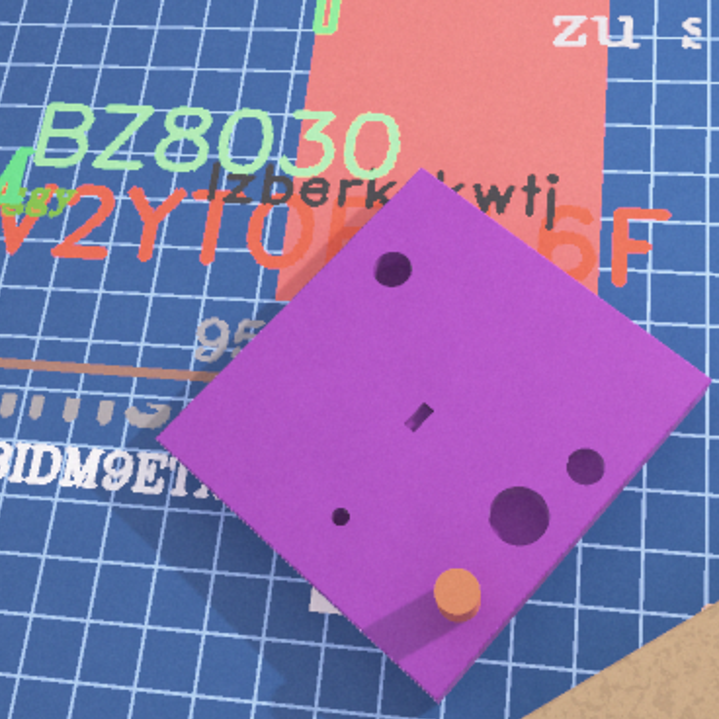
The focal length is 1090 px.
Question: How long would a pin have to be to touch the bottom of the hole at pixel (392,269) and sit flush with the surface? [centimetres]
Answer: about 1.0 centimetres

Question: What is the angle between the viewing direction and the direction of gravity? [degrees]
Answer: about 23 deg

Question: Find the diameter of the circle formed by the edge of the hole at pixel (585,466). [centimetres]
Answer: about 1.1 centimetres

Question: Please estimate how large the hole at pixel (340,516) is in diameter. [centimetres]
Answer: about 0.6 centimetres

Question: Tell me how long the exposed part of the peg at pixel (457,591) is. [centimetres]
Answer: about 1.5 centimetres

